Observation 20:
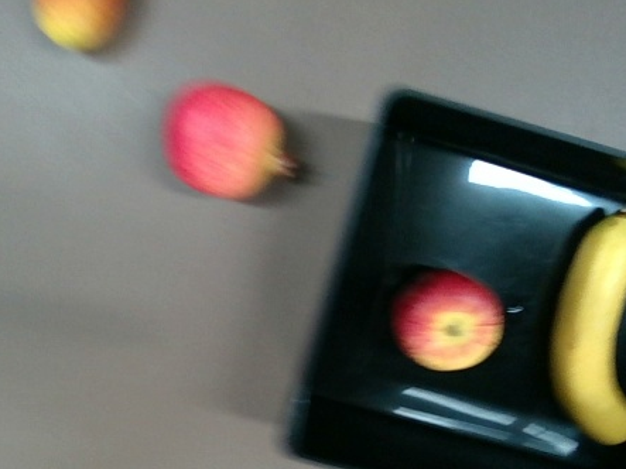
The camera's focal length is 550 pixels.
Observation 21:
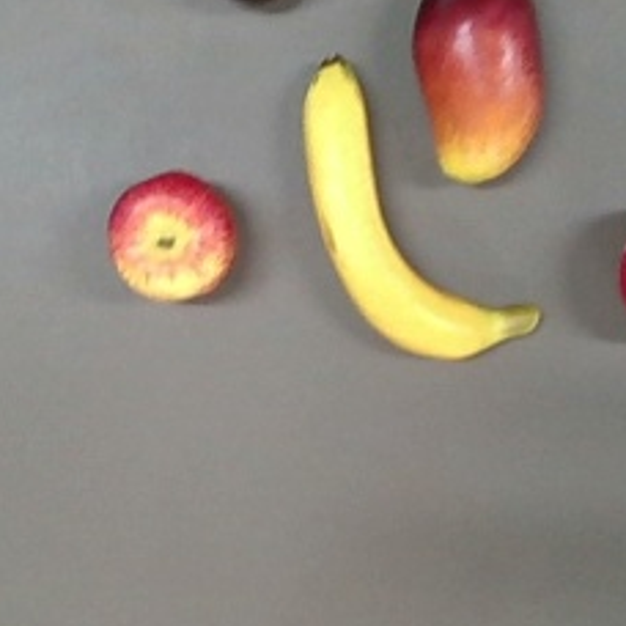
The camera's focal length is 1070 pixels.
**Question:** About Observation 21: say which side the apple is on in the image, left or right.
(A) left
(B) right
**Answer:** A

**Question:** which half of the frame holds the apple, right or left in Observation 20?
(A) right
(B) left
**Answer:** A

